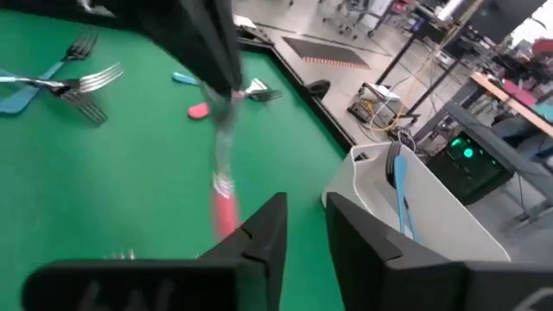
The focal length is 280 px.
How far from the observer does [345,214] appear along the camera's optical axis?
0.084 meters

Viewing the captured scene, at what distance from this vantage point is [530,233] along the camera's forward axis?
2691 mm

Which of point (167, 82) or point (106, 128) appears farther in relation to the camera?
point (167, 82)

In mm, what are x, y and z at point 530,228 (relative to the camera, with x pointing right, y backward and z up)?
(2487, -2769, -703)

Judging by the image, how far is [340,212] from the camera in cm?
8.7

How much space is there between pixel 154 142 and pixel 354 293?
0.288 m

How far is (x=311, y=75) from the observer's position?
2.984 m

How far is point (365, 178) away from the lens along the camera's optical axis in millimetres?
407

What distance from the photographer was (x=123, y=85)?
0.351 metres

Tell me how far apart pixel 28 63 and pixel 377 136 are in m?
2.657

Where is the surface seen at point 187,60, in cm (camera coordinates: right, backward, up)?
(-5.0, -15.0, 5.2)

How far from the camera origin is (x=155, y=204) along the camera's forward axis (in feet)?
0.857

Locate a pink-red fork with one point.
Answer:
[223,203]

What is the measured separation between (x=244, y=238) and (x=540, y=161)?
10.697ft

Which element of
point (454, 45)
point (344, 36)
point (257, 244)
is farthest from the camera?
point (344, 36)

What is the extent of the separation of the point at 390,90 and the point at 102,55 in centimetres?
332.1

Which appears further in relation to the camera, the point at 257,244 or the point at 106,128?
the point at 106,128

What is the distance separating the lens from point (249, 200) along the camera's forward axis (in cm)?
31.6
